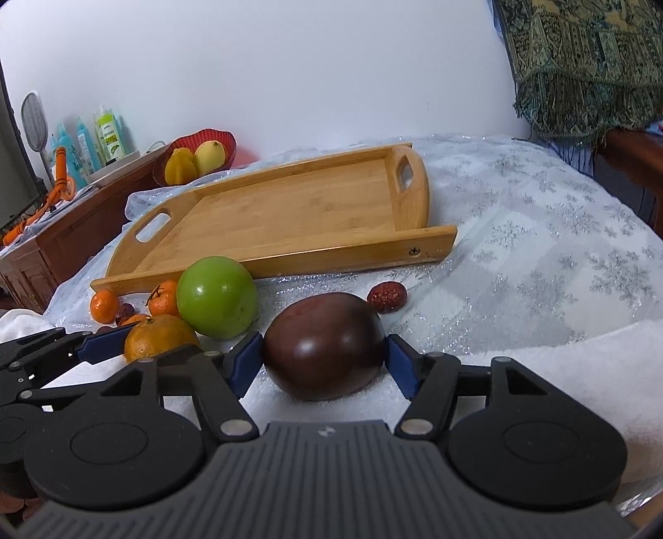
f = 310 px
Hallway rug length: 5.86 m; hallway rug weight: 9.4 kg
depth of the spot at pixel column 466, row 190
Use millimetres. The camera is 302 mm from the spot at pixel column 466, row 190.
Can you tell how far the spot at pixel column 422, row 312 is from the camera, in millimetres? The spot at pixel column 422, row 312 sits about 187 mm away.
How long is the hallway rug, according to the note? 5.86 m
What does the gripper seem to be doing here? Picking up a dark, round fruit
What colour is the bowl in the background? The bowl in the background is red.
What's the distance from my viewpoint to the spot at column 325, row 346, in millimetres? About 118 mm.
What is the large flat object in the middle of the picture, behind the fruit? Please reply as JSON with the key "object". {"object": "wooden tray with handles"}
